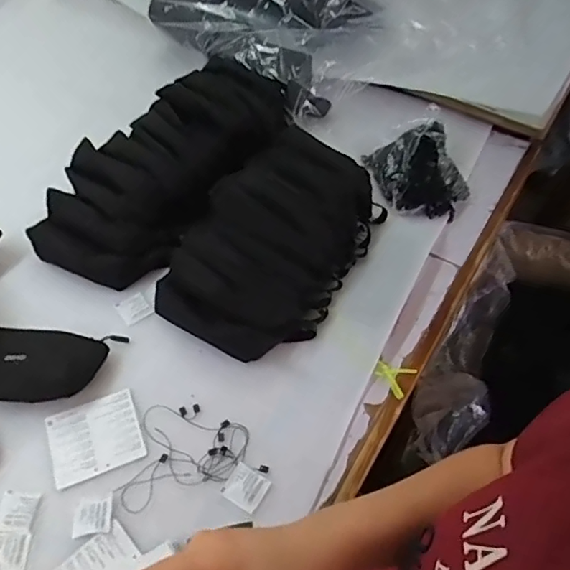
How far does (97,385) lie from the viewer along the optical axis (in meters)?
0.641

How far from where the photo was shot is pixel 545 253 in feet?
3.445

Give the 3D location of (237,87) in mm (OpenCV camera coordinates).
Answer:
(-78, -321, 852)

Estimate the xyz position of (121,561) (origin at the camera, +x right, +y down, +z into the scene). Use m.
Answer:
(-0.163, 0.275, 0.522)

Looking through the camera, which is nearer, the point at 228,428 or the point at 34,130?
the point at 228,428

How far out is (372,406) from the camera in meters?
0.638

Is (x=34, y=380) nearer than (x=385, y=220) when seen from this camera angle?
Yes

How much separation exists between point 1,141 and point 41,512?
0.766 meters

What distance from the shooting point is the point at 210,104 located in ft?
2.716

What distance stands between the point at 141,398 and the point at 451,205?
548 mm

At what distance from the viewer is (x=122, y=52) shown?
3.282 ft

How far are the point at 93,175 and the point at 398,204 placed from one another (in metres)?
0.459

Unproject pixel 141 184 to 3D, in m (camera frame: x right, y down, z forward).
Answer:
(-0.201, -0.140, 0.730)

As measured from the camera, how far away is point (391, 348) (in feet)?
2.468

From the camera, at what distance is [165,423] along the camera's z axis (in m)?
0.613

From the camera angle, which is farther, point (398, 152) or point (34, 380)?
point (398, 152)

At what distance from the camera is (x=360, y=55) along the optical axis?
38.04 inches

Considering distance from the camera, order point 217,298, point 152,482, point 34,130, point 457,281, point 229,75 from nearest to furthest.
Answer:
point 152,482
point 217,298
point 457,281
point 229,75
point 34,130

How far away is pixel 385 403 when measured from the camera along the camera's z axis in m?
0.640

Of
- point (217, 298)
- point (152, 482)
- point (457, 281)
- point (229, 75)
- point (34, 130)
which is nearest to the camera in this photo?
point (152, 482)

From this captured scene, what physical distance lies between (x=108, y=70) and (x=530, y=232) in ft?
2.907

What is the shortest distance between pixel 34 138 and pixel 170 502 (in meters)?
0.779

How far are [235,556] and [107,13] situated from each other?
108.9 cm
